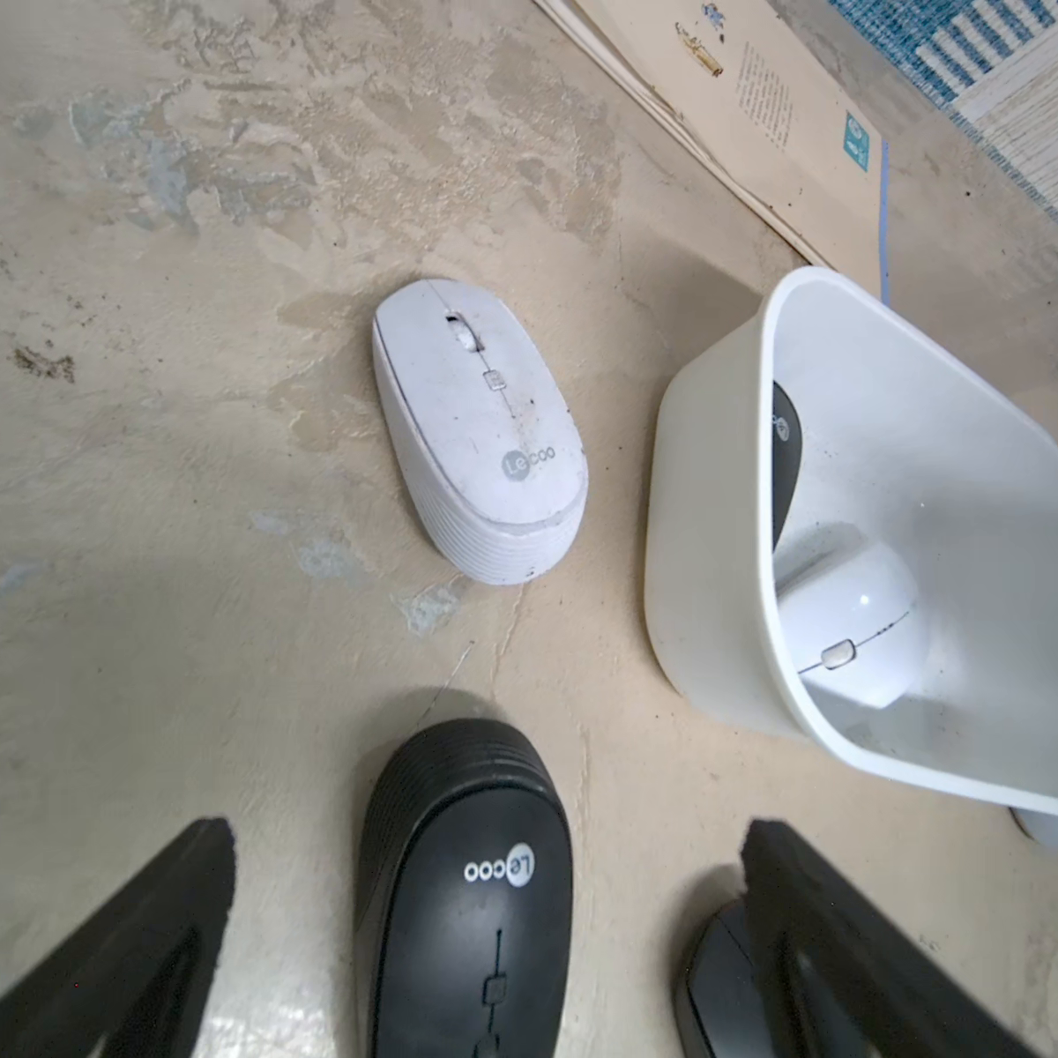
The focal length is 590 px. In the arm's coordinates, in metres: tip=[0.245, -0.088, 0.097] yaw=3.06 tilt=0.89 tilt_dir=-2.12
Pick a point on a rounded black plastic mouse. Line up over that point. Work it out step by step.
Rounded black plastic mouse: at (461, 953)
Where the gripper would land: (350, 790)
Offset right in the picture ≈ 0.021 m
Offset up in the picture ≈ -0.032 m
Picture right, in the arm's axes = (cos(yaw), sin(yaw)) = (cos(3.06), sin(3.06)) = (-0.997, 0.082)
Picture up, in the arm's axes = (-sin(yaw), cos(yaw)) = (-0.082, -0.997)
Move = offset right × picture right + offset up × picture up = 0.021 × (-0.997, 0.082) + (-0.032) × (-0.082, -0.997) = (-0.018, 0.034) m
New position = tip + move = (0.245, -0.088) + (-0.018, 0.034) = (0.227, -0.054) m
Length of the move = √((-0.018)² + 0.034²) = 0.038 m
Lined up before moving (within 0.02 m)? 0.038 ≥ 0.02, so no
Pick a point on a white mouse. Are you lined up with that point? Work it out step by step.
White mouse: at (854, 626)
Where the gripper would land: (350, 790)
Offset right in the picture ≈ 0.197 m
Offset up in the picture ≈ 0.050 m
Picture right, in the arm's axes = (cos(yaw), sin(yaw)) = (cos(3.06), sin(3.06)) = (-0.997, 0.082)
Picture up, in the arm's axes = (-sin(yaw), cos(yaw)) = (-0.082, -0.997)
Move = offset right × picture right + offset up × picture up = 0.197 × (-0.997, 0.082) + 0.050 × (-0.082, -0.997) = (-0.201, -0.034) m
New position = tip + move = (0.245, -0.088) + (-0.201, -0.034) = (0.044, -0.122) m
Length of the move = √((-0.201)² + (-0.034)²) = 0.204 m
Lined up (within 0.02 m)? 0.204 ≥ 0.02, so no
